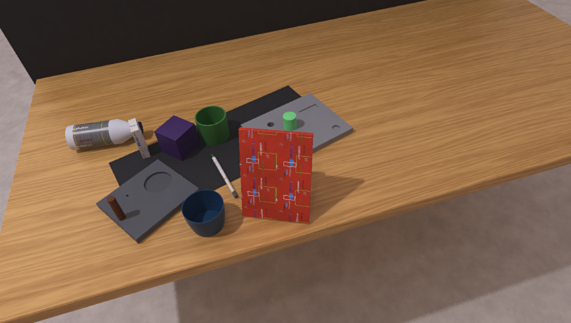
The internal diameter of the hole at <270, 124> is 16mm.
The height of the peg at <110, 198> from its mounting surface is 57mm.
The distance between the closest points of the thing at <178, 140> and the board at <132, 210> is 28mm.
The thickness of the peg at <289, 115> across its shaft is 29mm.
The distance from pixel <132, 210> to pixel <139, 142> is 154mm.
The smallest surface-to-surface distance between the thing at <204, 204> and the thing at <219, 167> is 38mm.
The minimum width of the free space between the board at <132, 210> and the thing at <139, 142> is 32mm.
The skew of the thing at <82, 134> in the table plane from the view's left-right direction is 9°.
